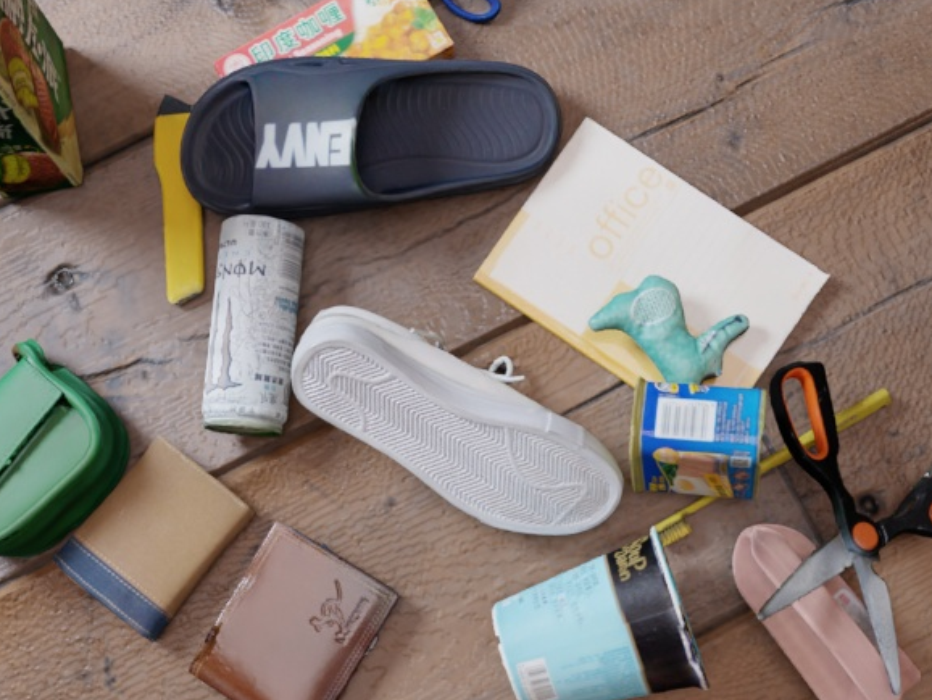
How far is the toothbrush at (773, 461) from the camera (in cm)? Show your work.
Edge pixels: (660, 536), (889, 393)
Real size across the view ≈ 18.6 cm
Apparent size = sqrt((889 - 660)^2 + (536 - 393)^2) = 270 px
Focal length ≈ 1480 px
Depth = focal length * real size / apparent size = 1480 * 18.6 / 270 = 102.0 cm
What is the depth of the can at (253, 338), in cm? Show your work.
Edge pixels: (264, 215), (242, 435)
Real size across the view ≈ 15.2 cm
Apparent size = sqrt((264 - 242)^2 + (435 - 215)^2) = 221 px
Depth = focal length * real size / apparent size = 1480 * 15.2 / 221 = 101.8 cm
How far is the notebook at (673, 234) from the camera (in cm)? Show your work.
Edge pixels: (530, 196), (772, 360)
Real size across the view ≈ 20.6 cm
Apparent size = sqrt((772 - 530)^2 + (360 - 196)^2) = 292 px
Depth = focal length * real size / apparent size = 1480 * 20.6 / 292 = 104.4 cm
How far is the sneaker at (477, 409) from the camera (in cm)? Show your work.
Edge pixels: (308, 325), (607, 519)
Real size across the view ≈ 24.2 cm
Apparent size = sqrt((607 - 308)^2 + (519 - 325)^2) = 356 px
Depth = focal length * real size / apparent size = 1480 * 24.2 / 356 = 100.6 cm
